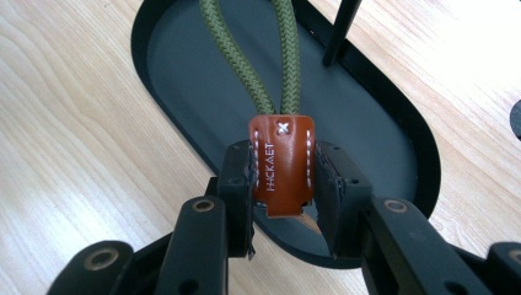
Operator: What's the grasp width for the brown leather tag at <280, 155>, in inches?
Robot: 0.7
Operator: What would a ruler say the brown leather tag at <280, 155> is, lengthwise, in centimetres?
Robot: 3.2
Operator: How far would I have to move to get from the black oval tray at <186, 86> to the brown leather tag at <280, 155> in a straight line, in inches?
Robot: 7.5
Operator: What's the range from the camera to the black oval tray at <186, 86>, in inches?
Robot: 9.8
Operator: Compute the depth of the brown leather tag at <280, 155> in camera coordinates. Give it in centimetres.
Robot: 8.5
